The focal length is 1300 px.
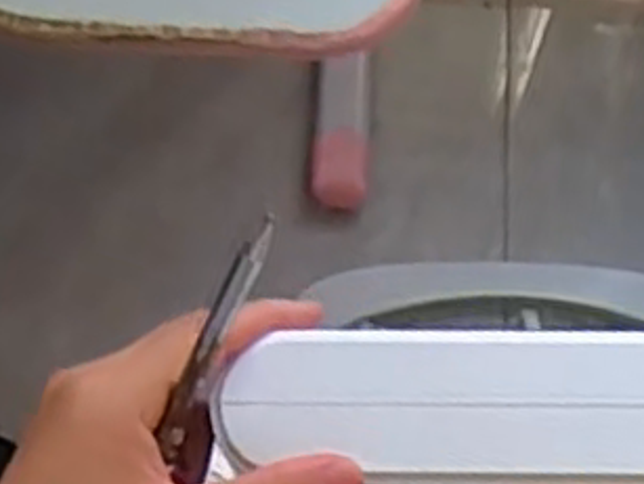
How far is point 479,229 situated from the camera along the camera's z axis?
134.2cm

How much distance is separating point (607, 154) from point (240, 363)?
1.037m

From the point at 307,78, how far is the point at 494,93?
0.650ft

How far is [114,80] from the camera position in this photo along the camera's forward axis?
139.3 centimetres

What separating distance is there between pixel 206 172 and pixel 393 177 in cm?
20.1

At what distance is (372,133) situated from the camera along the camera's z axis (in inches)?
53.14

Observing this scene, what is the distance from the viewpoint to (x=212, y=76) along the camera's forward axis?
54.42 inches

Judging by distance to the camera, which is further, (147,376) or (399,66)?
(399,66)

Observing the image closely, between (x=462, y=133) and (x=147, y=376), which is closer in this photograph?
(x=147, y=376)

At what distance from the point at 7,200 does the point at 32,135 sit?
0.074m

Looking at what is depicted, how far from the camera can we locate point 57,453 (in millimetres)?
355

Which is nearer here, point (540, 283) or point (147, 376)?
point (147, 376)

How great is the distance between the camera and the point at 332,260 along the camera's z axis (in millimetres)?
1345

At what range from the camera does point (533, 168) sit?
1.353 m

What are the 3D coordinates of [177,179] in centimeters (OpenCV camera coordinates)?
(-15.5, -6.8, 138.8)

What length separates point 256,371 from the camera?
38.5cm

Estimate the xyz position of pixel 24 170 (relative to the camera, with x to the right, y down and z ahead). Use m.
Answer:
(-0.318, -0.077, 1.388)

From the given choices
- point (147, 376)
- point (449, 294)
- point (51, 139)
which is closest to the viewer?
point (147, 376)

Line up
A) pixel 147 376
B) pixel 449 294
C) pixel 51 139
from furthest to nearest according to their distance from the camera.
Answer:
pixel 51 139 > pixel 449 294 > pixel 147 376

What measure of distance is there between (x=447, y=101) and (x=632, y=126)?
0.198 m

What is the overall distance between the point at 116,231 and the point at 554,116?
48.2 centimetres

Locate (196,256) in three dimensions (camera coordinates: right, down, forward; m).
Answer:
(-0.133, 0.015, 1.375)

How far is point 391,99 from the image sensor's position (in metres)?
1.355
